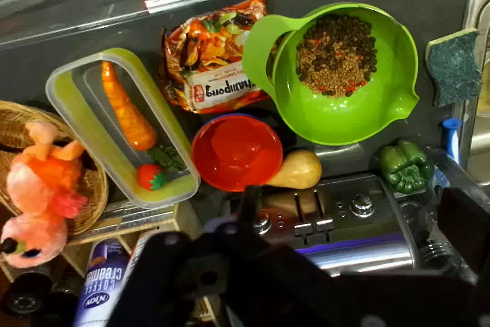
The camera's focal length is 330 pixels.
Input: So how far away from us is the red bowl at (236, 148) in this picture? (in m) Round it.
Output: About 0.55 meters.
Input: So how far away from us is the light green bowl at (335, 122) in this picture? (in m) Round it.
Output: About 0.51 meters.
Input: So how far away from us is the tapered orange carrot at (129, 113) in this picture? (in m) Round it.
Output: About 0.46 meters.
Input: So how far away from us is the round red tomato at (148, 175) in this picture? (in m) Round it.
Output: About 0.52 meters.
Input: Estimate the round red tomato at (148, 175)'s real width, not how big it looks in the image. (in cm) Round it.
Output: About 4 centimeters.
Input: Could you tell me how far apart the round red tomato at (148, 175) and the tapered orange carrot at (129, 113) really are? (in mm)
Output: About 107 millimeters apart.
